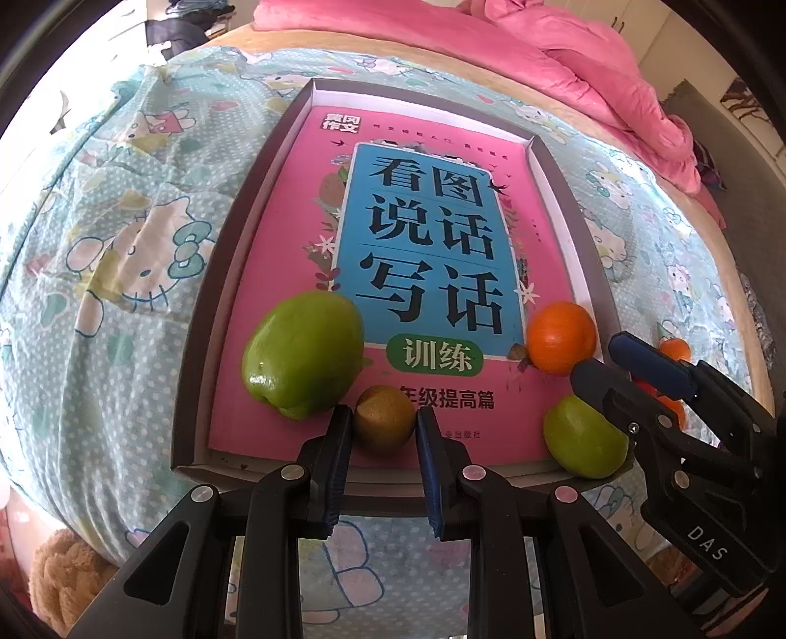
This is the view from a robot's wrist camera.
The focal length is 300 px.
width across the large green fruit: 4.2 cm
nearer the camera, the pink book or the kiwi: The kiwi
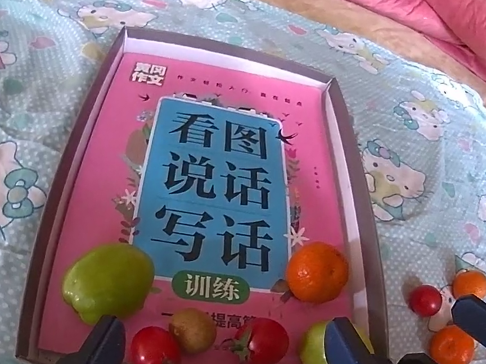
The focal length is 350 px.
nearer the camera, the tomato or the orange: The tomato
